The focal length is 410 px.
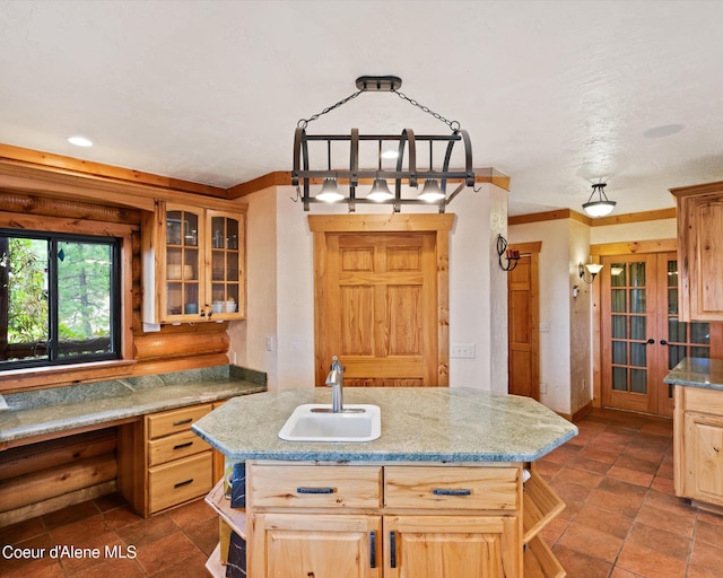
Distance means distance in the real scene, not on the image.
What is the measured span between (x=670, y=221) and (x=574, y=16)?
4344mm

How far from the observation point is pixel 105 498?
3.11m

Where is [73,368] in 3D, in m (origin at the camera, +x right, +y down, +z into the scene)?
(-2.09, 0.58, 2.97)

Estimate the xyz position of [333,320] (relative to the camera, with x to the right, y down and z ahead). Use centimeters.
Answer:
(-23, 26, 338)

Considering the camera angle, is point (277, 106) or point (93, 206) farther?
point (93, 206)

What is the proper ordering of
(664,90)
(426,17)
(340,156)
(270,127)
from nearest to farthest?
(426,17) < (664,90) < (270,127) < (340,156)

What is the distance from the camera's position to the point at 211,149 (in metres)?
2.80

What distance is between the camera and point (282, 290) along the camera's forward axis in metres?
3.31

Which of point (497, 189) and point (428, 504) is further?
point (497, 189)

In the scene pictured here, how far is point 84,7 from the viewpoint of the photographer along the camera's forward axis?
4.61 ft

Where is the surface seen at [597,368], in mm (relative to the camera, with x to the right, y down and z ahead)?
(3093, 1046, 5363)

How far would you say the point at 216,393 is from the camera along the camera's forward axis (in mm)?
3156

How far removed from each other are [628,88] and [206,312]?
3164 millimetres

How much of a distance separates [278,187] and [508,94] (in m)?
1.91

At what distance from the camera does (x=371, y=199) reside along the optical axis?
6.03 ft

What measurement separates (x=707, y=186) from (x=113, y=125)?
4168 millimetres

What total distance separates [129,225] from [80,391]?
1309 mm

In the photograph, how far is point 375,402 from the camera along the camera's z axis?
7.52ft

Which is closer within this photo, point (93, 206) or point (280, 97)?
point (280, 97)

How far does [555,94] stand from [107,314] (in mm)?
3451

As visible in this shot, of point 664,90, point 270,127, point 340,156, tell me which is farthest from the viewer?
point 340,156

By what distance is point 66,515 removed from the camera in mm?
2869

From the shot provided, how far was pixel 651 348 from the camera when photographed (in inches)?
196
